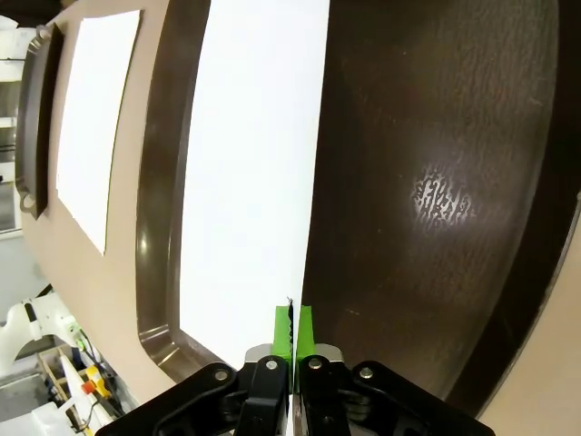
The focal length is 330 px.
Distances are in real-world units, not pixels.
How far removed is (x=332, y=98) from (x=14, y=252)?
16.241ft

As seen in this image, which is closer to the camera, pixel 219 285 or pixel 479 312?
pixel 479 312

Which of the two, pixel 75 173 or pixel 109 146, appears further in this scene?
pixel 75 173

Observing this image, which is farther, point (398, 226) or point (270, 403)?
point (398, 226)

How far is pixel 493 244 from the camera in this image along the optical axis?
0.142m

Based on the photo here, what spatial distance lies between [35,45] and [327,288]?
0.870 meters

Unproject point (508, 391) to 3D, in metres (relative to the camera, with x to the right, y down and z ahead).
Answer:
(0.122, 0.092, 0.140)

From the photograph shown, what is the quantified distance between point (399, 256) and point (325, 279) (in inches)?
1.96

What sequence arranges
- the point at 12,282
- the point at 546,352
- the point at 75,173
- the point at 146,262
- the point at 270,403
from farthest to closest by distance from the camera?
the point at 12,282 → the point at 75,173 → the point at 146,262 → the point at 546,352 → the point at 270,403

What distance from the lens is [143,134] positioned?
24.3 centimetres

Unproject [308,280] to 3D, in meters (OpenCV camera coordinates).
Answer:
(0.010, 0.033, 0.206)

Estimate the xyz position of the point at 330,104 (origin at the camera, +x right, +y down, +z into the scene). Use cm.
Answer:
(2.2, -7.1, 17.9)

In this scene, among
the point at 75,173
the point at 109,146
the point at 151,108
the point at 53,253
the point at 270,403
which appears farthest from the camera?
the point at 53,253

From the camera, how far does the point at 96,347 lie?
47.7 cm

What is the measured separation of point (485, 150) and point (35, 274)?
5178 mm

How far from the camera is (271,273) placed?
221 millimetres

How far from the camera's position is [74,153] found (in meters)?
0.403

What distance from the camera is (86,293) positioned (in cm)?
45.2

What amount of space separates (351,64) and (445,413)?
172mm

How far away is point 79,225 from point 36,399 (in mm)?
4174

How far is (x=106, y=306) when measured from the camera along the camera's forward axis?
0.408 metres

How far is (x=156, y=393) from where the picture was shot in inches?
14.66

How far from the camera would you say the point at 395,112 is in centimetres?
16.0
